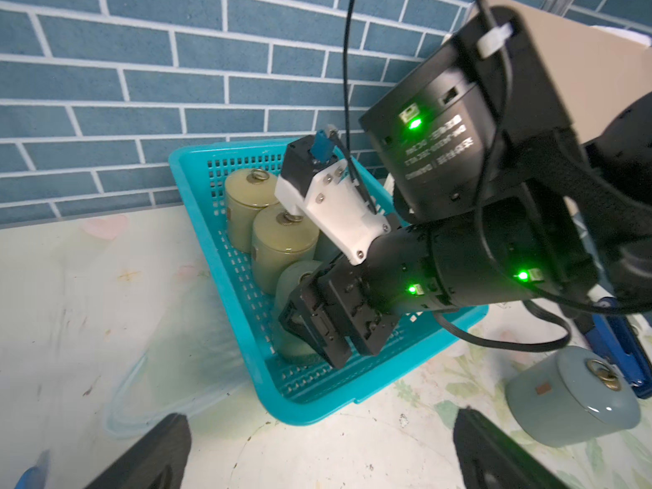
Where is the shallow teal-blue perforated plastic basket @ (x=290, y=404) left-right relative to the gripper fingers, and how far (inches)?
Answer:
left by 0.9 in
How far is it, along the gripper's heading, from the fingertips to the shallow teal-blue perforated plastic basket @ (x=290, y=404) (inches)?
Answer:
2.7 in
